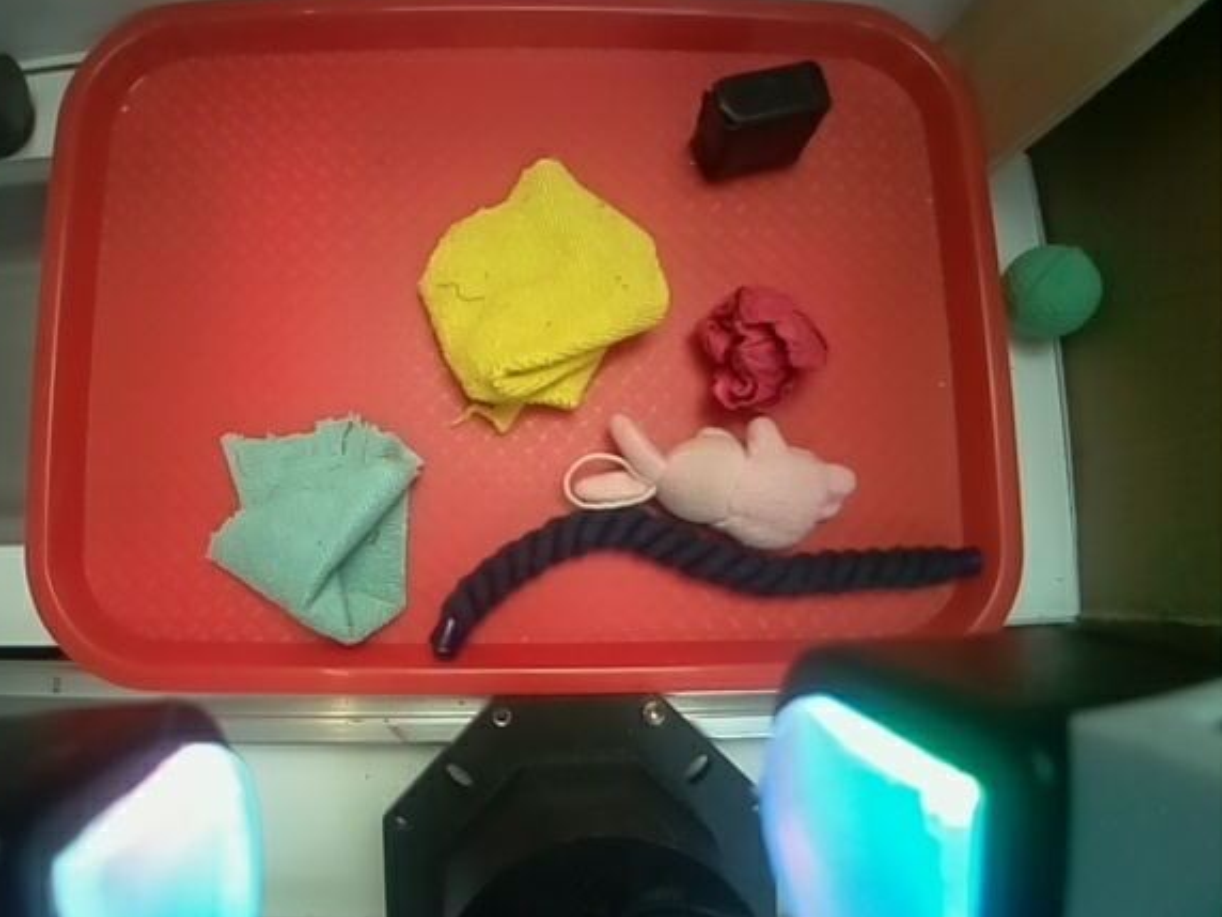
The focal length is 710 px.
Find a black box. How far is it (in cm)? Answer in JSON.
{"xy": [761, 120], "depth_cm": 27.2}
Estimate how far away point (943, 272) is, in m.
0.309
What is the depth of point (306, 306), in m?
0.307
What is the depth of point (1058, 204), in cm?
30.3
